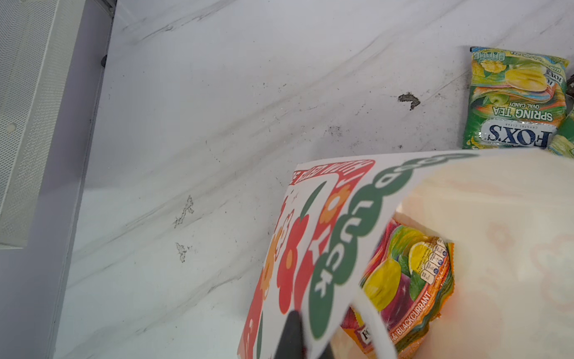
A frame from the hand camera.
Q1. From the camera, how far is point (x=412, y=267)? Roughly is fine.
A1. 24 cm

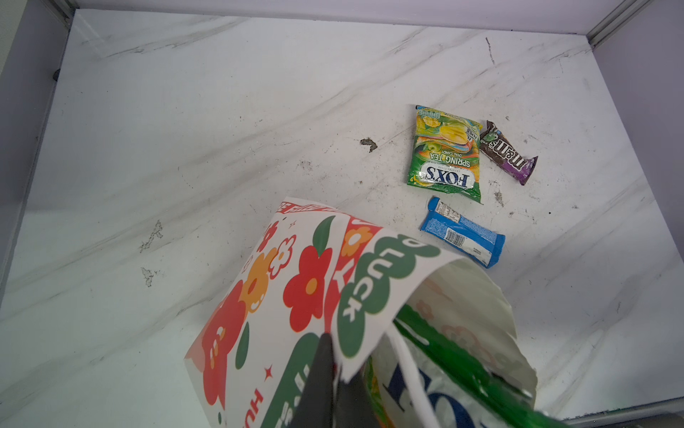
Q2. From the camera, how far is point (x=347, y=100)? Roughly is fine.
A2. 46 cm

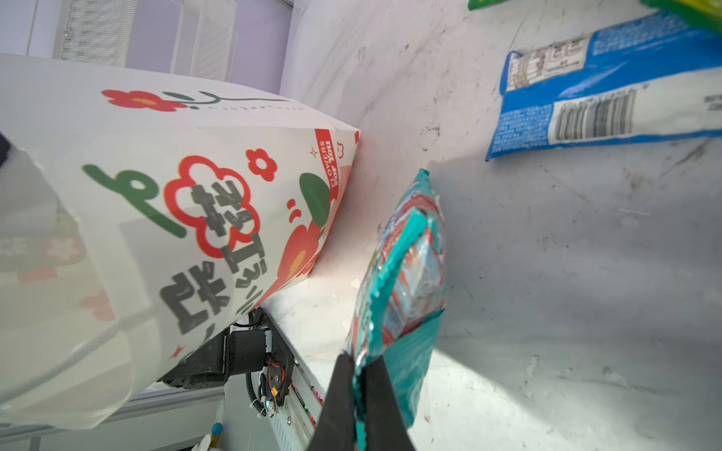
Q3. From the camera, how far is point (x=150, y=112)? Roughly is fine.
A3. 14 cm

